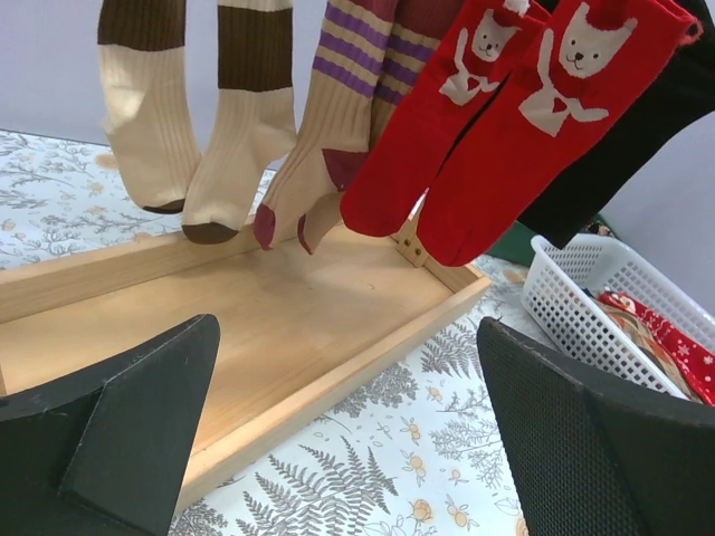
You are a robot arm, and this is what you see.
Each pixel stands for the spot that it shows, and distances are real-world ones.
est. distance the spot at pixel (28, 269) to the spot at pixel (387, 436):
357mm
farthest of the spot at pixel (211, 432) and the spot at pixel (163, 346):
the spot at pixel (211, 432)
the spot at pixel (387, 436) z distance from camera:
432mm
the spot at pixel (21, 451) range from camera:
61mm
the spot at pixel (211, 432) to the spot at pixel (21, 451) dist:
334mm
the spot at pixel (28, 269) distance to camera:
369mm
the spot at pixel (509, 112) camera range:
324mm
